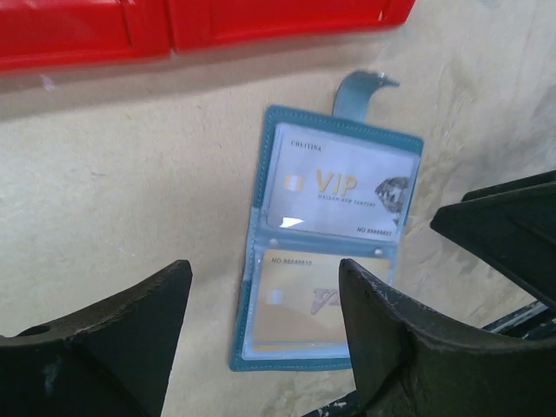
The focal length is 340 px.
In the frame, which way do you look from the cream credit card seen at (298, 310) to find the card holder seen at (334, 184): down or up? up
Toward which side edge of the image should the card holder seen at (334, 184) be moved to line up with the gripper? left
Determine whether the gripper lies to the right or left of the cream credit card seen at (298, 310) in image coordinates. left
